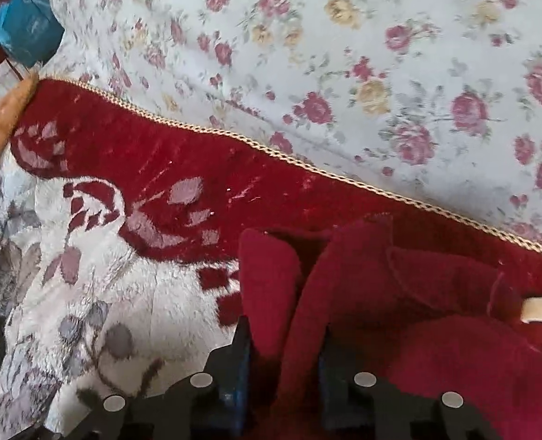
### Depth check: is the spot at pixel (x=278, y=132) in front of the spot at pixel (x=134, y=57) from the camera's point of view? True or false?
true

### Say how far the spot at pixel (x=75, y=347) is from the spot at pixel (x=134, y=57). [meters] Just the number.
0.308

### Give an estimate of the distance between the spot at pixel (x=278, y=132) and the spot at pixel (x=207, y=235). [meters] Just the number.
0.105

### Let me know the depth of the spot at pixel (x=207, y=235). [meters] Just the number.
0.201

